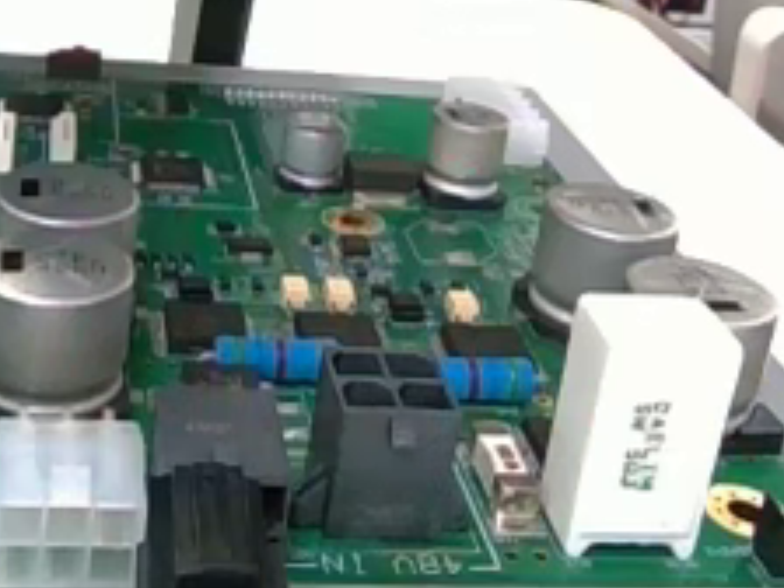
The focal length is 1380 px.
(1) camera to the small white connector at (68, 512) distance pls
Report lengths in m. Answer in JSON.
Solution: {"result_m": 0.135}
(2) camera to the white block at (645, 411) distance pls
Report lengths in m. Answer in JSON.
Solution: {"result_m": 0.148}
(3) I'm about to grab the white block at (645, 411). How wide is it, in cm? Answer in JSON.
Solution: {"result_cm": 1.8}
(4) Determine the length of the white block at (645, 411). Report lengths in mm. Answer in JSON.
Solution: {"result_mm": 30}
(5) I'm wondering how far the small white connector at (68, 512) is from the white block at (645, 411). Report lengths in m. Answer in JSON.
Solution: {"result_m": 0.062}
